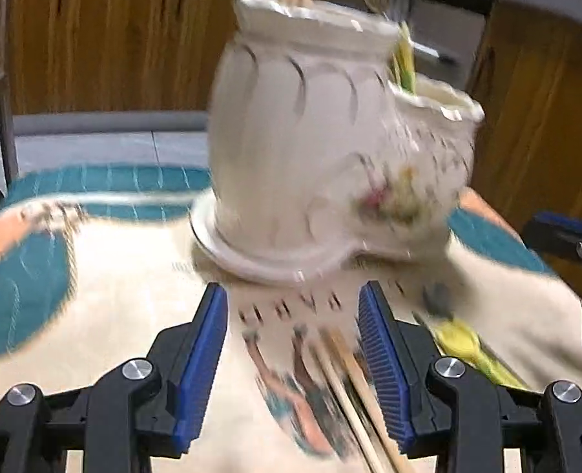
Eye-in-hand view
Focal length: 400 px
[request] I want to know how far the spot at pixel x=285, y=395 is from the camera. Don't use digits.
[reply] eighteen centimetres
[request] I want to know how far the spot at pixel x=181, y=271 is from the camera. Don't use digits.
[reply] twenty-three centimetres
[request] I want to know how far the spot at pixel x=442, y=382 is from the camera. Don't use digits.
[reply] eight centimetres
[request] I want to know how far the spot at pixel x=328, y=428 is from the camera. Don't use digits.
[reply] sixteen centimetres
[request] I want to know how far the spot at pixel x=146, y=258 is from the camera. Don't use digits.
[reply] twenty-three centimetres
